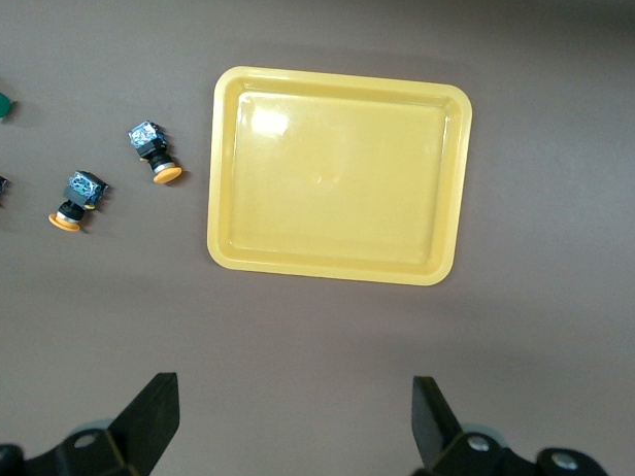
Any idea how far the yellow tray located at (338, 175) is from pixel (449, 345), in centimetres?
30
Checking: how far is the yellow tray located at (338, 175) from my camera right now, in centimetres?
55
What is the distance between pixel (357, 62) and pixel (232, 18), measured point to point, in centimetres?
18
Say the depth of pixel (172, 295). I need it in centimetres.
58
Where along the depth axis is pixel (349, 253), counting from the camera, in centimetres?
57
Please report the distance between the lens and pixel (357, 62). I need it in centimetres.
53
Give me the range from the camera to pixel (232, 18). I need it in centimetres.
53
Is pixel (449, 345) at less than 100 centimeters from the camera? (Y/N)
Y
